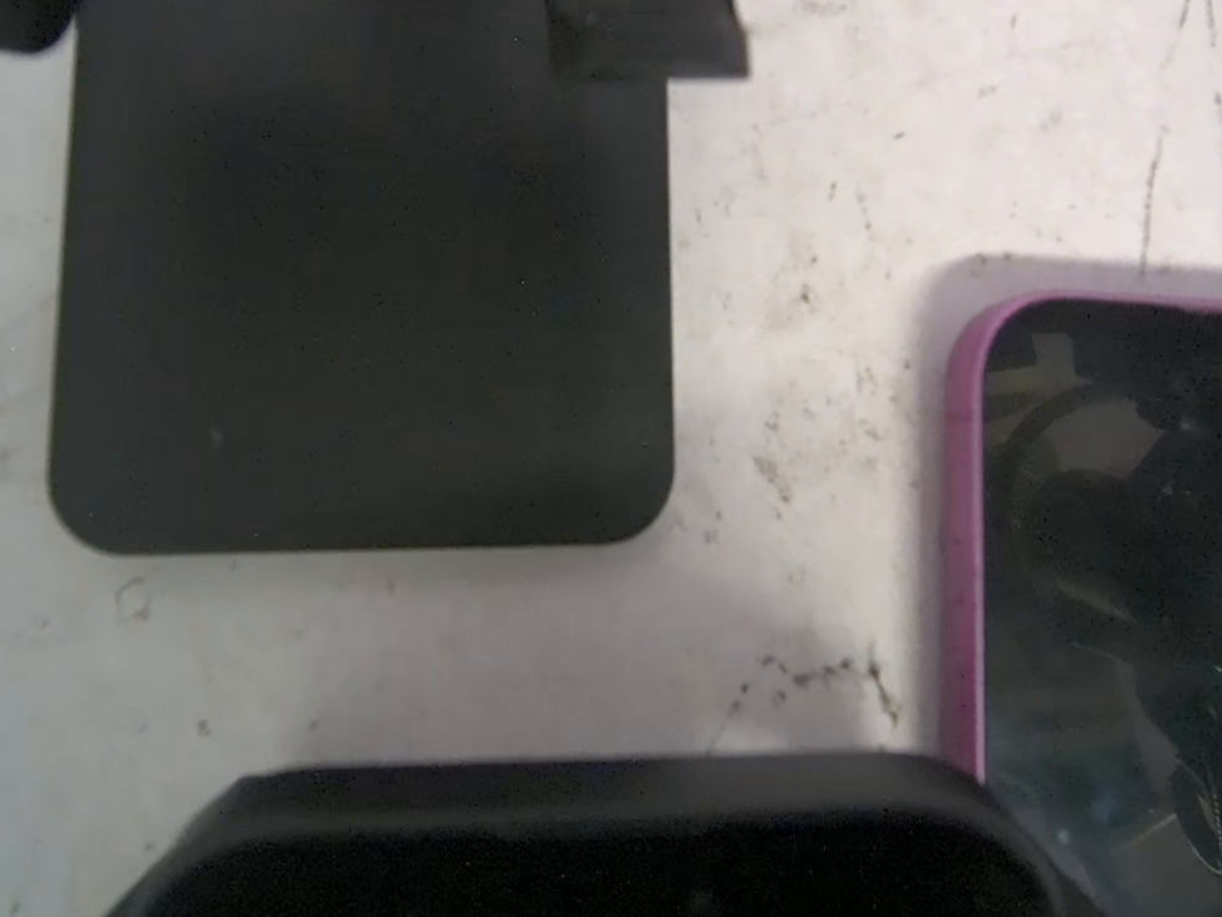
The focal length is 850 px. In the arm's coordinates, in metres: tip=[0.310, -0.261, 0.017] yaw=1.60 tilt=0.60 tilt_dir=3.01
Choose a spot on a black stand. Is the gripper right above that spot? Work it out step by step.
Black stand: pixel (358, 234)
Where the gripper would land: (591, 804)
Error right in the image ≈ -0.029 m
Error up in the image ≈ 0.064 m
Image right, in the arm's axes = (cos(yaw), sin(yaw)) = (cos(1.60), sin(1.60)) = (-0.029, 1.000)
Image up, in the arm's axes = (-sin(yaw), cos(yaw)) = (-1.000, -0.029)
Move = error right × image right + error up × image up = -0.029 × (-0.029, 1.000) + 0.064 × (-1.000, -0.029) = (-0.063, -0.031) m
Target = tip + move = (0.310, -0.261) + (-0.063, -0.031) = (0.247, -0.292) m
Distance to move = √((-0.063)² + (-0.031)²) = 0.070 m
Lined up (within 0.02 m)? 0.070 ≥ 0.02, so no
